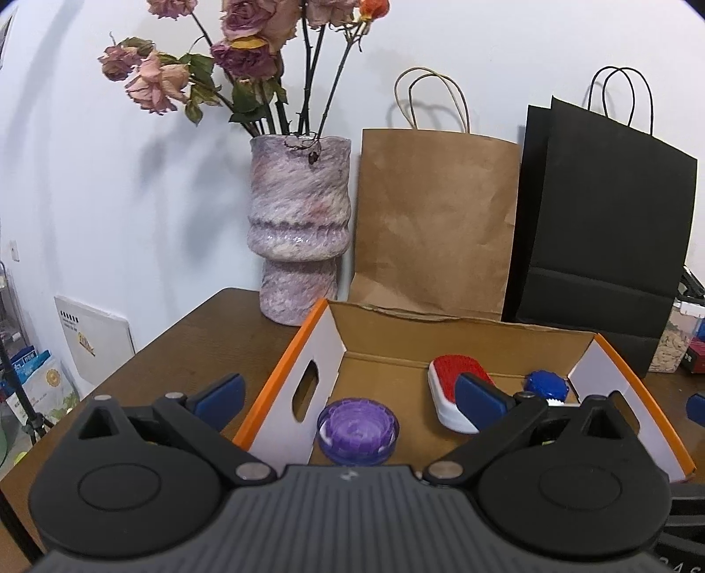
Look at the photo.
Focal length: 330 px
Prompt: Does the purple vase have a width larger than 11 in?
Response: No

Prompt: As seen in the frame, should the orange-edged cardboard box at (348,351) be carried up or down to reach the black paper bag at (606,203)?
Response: Up

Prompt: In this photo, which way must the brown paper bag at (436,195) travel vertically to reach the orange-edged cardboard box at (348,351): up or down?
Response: Down

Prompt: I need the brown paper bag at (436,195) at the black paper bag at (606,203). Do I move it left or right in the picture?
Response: Right

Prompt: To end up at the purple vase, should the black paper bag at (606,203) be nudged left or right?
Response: Left

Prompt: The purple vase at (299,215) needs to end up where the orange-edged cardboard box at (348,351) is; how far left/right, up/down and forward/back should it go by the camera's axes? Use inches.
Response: Right: 2.2 in, down: 6.0 in, forward: 0.4 in

